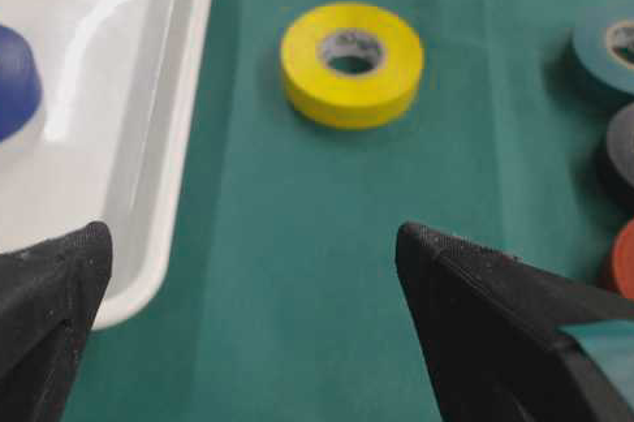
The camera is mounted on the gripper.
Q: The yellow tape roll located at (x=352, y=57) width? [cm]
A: Approximately 7.3 cm
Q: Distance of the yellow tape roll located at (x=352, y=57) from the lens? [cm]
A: Approximately 45.5 cm
